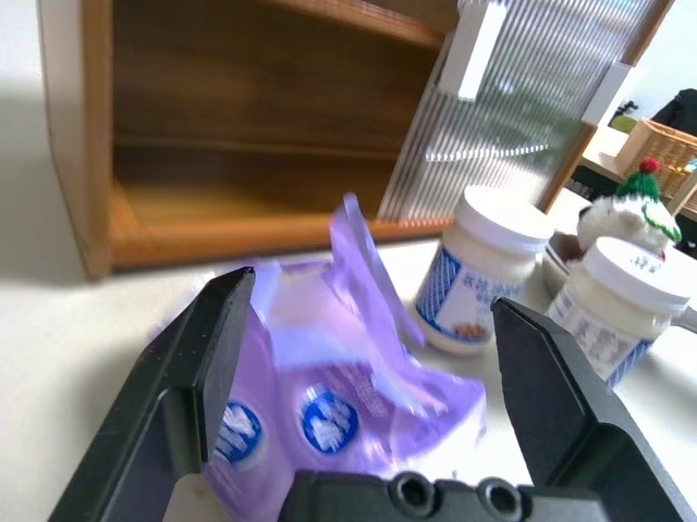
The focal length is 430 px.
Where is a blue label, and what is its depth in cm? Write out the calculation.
Position in the image: (330, 419)
Edges: (309, 403), (349, 443)
Size in pixels = √((349 − 309)² + (443 − 403)²) = 57 px
Actual size ≈ 2.0 cm
Depth = focal length × actual size / size in pixels = 430 × 2.0 / 57 = 15.1 cm
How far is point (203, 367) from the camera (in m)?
0.073
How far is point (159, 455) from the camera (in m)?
0.068
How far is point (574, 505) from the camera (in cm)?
6.1
